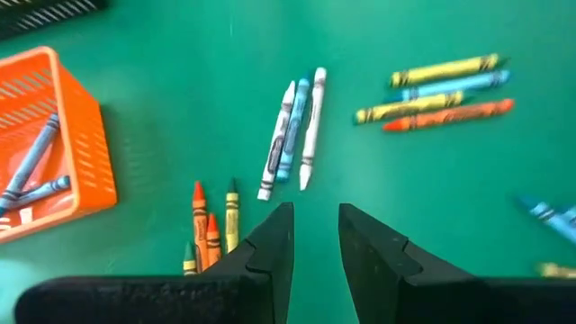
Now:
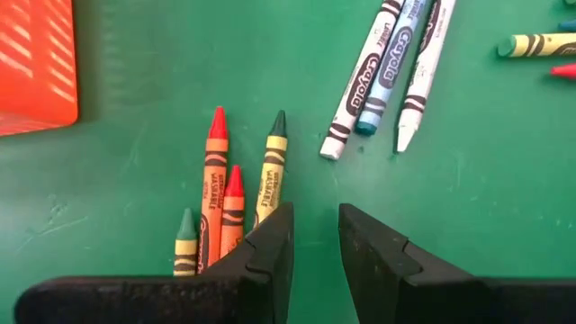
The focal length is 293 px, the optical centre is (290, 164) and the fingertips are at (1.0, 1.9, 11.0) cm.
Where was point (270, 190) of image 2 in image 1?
[231, 224]
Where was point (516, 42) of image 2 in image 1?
[357, 115]
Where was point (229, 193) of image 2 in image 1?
[209, 230]
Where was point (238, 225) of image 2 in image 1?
[217, 247]
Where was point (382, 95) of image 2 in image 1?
[287, 159]
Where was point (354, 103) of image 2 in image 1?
[271, 167]
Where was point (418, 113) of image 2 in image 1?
[308, 167]
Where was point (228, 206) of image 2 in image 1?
[209, 237]
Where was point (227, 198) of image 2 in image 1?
[208, 233]
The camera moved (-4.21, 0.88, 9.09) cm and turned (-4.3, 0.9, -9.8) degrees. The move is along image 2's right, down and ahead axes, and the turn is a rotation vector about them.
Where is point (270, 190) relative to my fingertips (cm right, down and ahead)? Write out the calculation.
Match in image 1: (231, 224)
Lens distortion: small
Corrected for the turn = (231, 224) rotated by (4.3, -0.9, 9.8) degrees = (219, 191)
Parallax in x = 219 − 270 = -51 px
Pixels from centre = 219 − 290 = -71 px
Depth = (focal length × move right − pixels from centre × move ahead) / parallax = (293 × (-4.21) − (-71) × 9.09) / (-51) = (-1233.53 − (-645.39)) / (-51) = -588.14 / (-51) = 11.5 cm
Right of the camera = (x − centre x) × depth / focal length = (270 − 290) × 11.5 / 293 = -0.8 cm
Down from the camera = (y − centre y) × depth / focal length = (190 − 164) × 11.5 / 293 = 1.0 cm
From the fingertips = (right, down, depth) − fingertips = (-0.8, 1.0, 11.5) − (1.0, 1.9, 11.0) = (-1.8, -0.9, 0.5) cm
Between the fingers? maybe
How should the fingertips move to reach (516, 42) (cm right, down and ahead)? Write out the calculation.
Match in image 1: (357, 115)
Lens distortion: small
Corrected for the turn = (357, 115) rotated by (4.3, -0.9, 9.8) degrees = (362, 104)
Parallax in x = 362 − 516 = -154 px
Pixels from centre = 362 − 290 = 72 px
Depth = (focal length × move right − pixels from centre × move ahead) / parallax = (293 × (-4.21) − 72 × 9.09) / (-154) = (-1233.53 − 654.48) / (-154) = -1888.01 / (-154) = 12.3 cm
Right of the camera ≈ 9.6 cm
Down from the camera ≈ -5.2 cm
From the fingertips = (right, down, depth) − fingertips = (9.6, -5.2, 12.3) − (1.0, 1.9, 11.0) = (8.6, -7.1, 1.3) cm
Between the fingers? no
